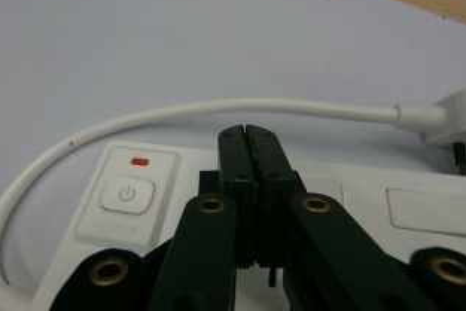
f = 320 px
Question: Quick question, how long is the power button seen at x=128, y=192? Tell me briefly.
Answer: My estimate is 1.7 cm.

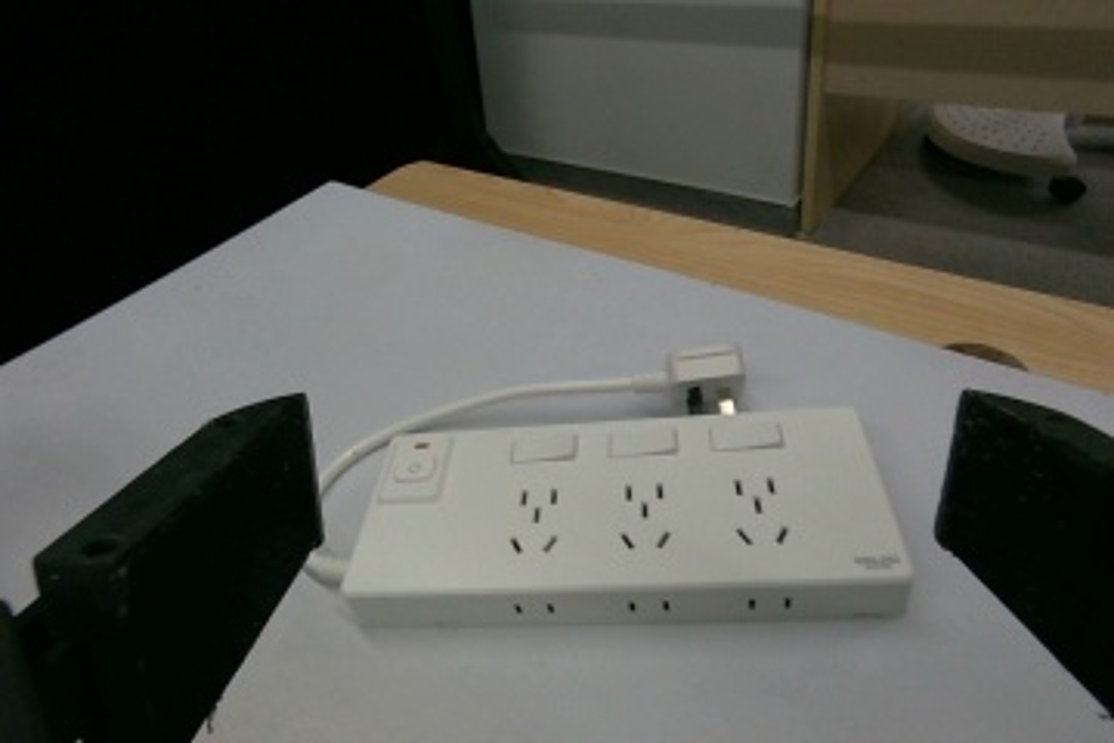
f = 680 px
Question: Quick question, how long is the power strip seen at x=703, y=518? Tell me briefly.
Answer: My estimate is 20.9 cm.

